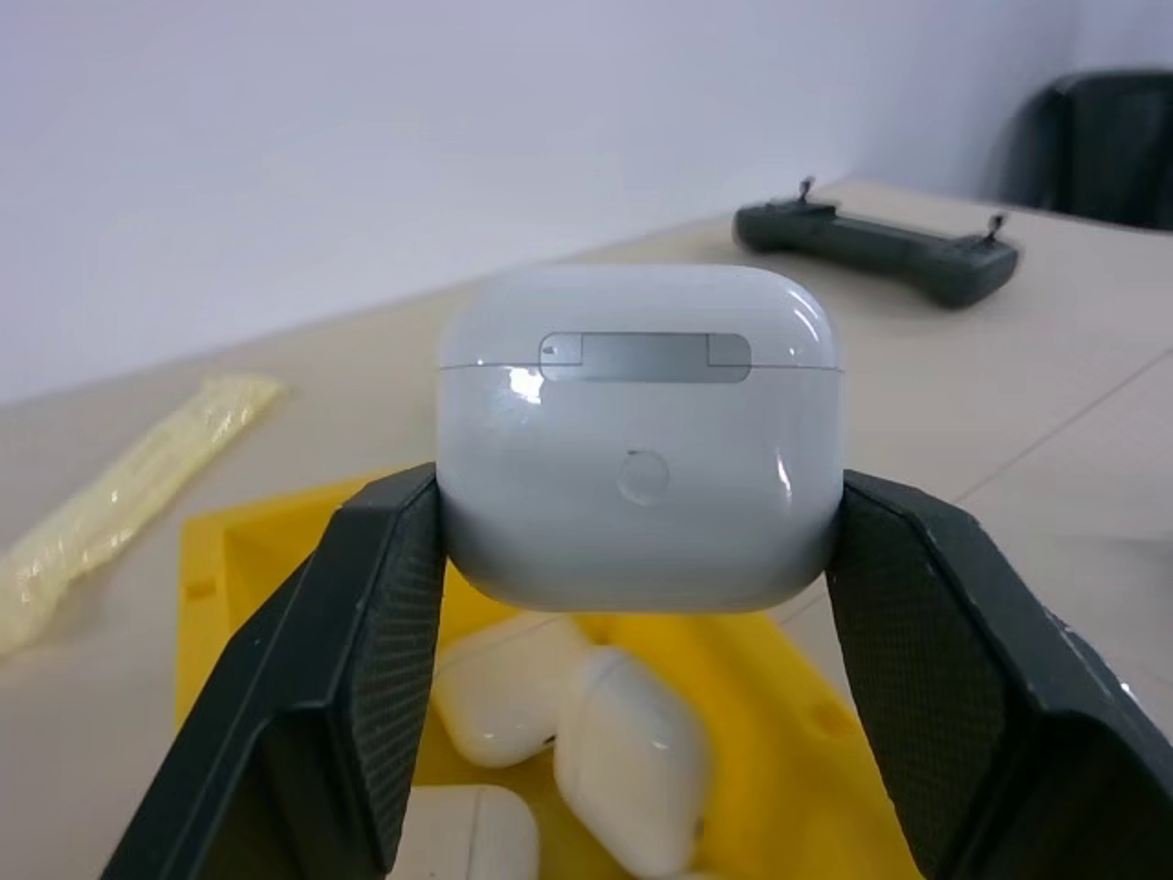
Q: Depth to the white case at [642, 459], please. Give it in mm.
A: Estimated at 87 millimetres.
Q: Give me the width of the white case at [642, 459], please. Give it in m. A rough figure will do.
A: That'd be about 0.05 metres.
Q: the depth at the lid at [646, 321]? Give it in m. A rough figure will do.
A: I'd say 0.09 metres.
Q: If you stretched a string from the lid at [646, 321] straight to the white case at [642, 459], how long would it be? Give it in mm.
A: 17 millimetres
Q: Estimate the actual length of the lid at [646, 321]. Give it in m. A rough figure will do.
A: I'd guess 0.05 metres.
